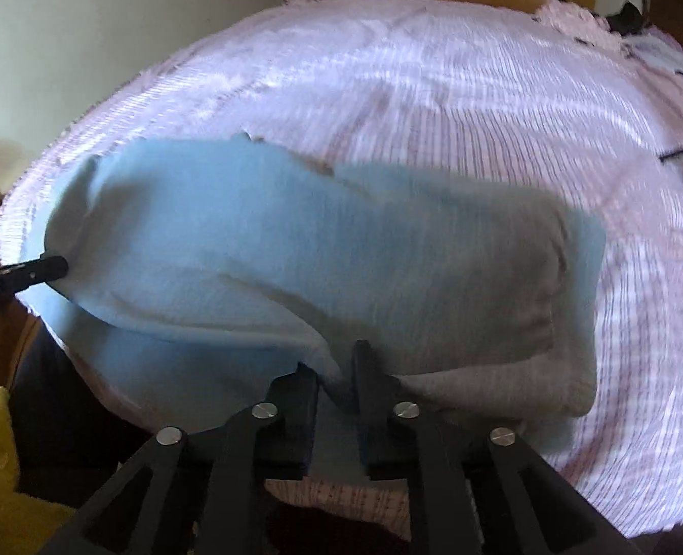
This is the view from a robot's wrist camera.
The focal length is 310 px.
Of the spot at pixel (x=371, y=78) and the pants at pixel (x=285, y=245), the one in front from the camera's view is the pants at pixel (x=285, y=245).
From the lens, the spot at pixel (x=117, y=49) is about 119.3 centimetres away.
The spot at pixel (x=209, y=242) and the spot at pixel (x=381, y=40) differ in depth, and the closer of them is the spot at pixel (x=209, y=242).
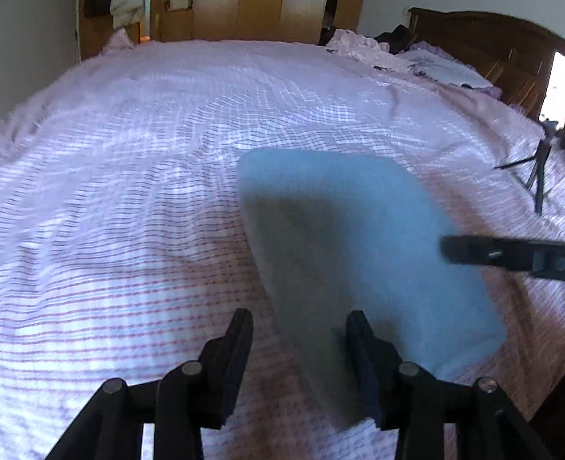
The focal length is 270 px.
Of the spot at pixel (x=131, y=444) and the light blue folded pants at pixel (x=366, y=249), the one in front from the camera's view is the spot at pixel (x=131, y=444).
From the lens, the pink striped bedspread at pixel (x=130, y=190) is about 23.1 centimetres away.
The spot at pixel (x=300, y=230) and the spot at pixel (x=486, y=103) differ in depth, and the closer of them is the spot at pixel (x=300, y=230).
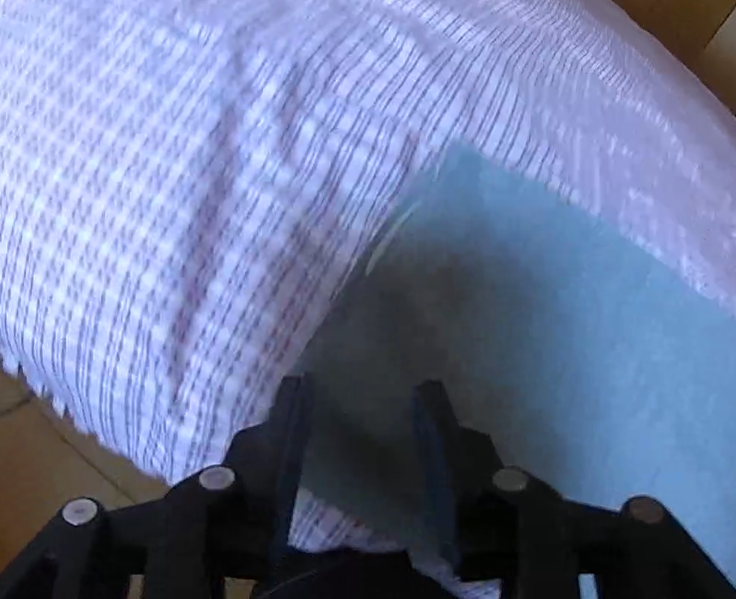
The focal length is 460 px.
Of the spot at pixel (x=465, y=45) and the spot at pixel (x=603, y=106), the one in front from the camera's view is the spot at pixel (x=465, y=45).
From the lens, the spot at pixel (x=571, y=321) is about 17.3 centimetres away.
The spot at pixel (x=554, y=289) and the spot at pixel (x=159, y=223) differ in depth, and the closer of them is the spot at pixel (x=159, y=223).
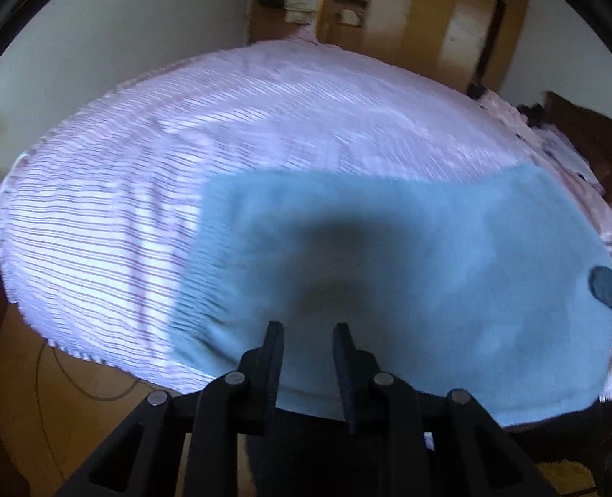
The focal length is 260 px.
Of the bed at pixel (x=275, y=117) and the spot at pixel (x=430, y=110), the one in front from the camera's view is the bed at pixel (x=275, y=117).
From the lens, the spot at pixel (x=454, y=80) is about 193.2 centimetres away.
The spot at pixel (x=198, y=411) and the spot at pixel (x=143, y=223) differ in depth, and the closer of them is the spot at pixel (x=198, y=411).
